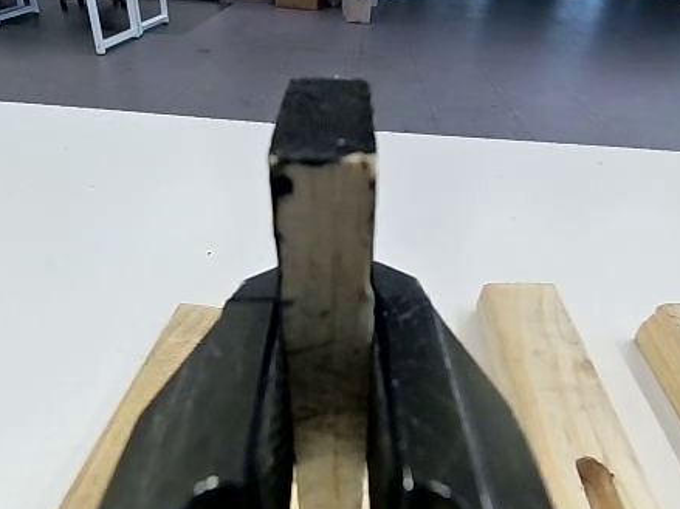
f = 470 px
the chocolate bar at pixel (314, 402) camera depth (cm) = Not in frame.
